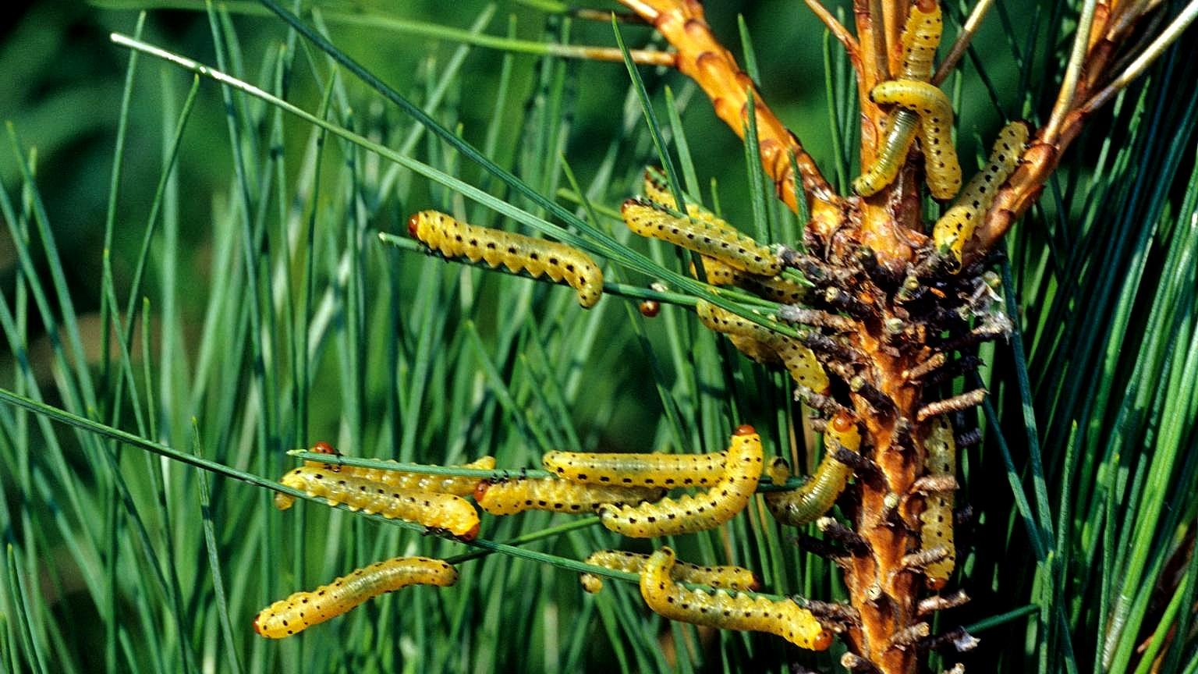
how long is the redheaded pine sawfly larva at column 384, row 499 2.2 centimetres
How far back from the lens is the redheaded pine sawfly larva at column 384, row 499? 19.5 centimetres
